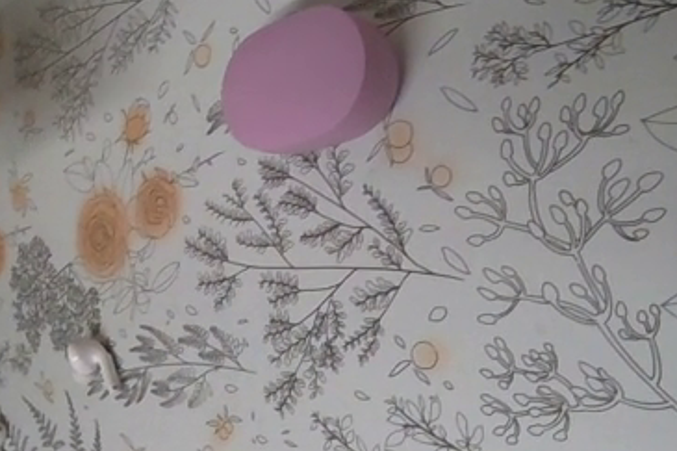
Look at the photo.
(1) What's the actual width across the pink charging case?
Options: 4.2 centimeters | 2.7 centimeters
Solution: 4.2 centimeters
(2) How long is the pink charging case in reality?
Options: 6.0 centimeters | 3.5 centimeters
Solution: 6.0 centimeters
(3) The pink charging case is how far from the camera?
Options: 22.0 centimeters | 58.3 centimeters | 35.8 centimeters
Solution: 22.0 centimeters
